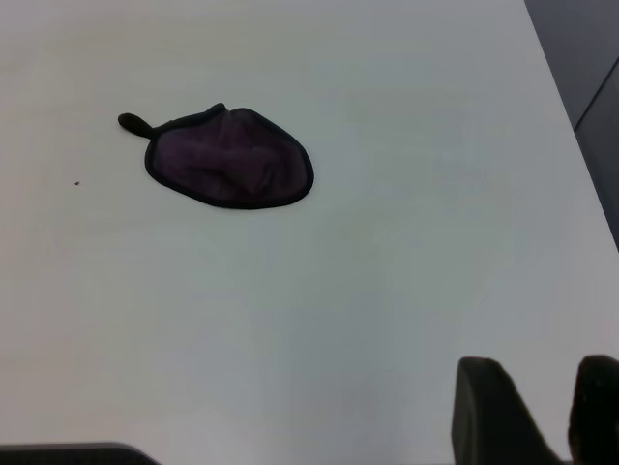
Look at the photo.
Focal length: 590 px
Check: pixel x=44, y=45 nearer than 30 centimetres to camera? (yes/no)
no
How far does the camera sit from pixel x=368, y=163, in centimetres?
60.2 centimetres, roughly.
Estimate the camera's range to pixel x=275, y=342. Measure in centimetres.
About 49.4 centimetres from the camera.
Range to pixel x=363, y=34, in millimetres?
Approximately 705 millimetres.
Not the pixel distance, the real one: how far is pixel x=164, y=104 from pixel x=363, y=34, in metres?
Close to 0.253 metres.
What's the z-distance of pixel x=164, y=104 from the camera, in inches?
I'd say 24.6 inches.
